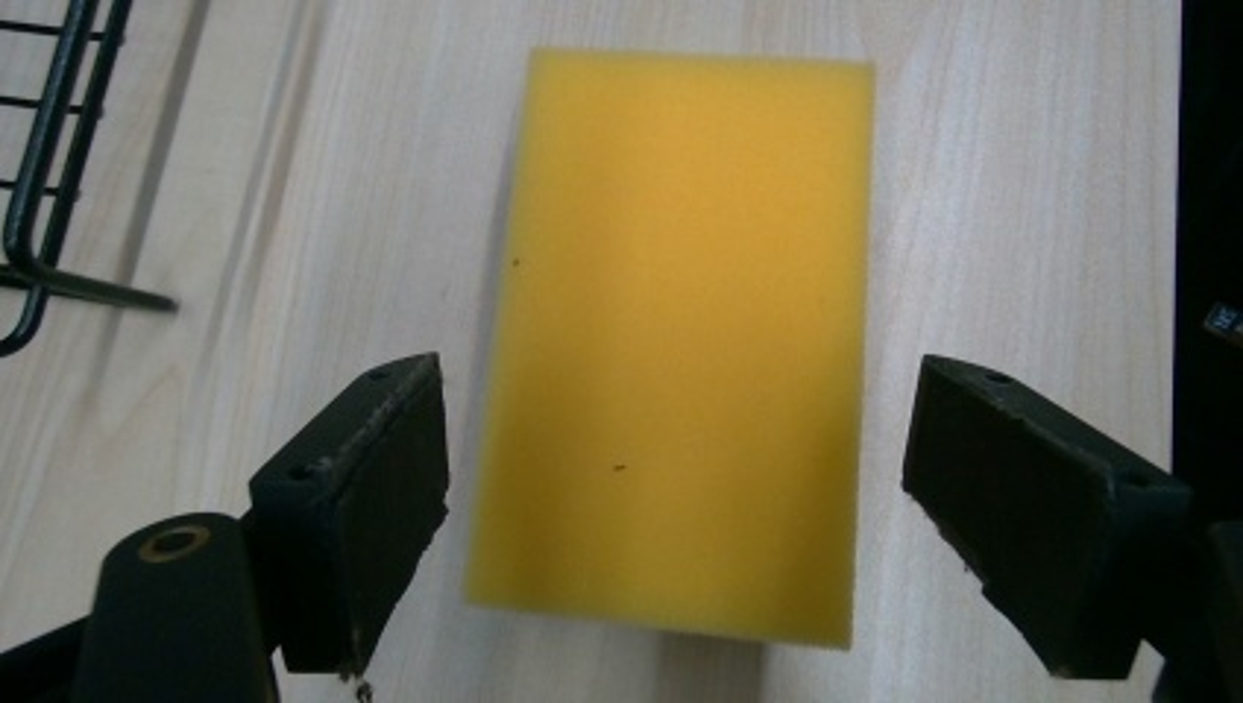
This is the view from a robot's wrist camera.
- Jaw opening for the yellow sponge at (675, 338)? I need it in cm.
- 6.9 centimetres
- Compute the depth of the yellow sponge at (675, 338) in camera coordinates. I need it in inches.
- 4.7 inches
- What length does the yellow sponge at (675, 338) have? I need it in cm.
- 10.9 centimetres
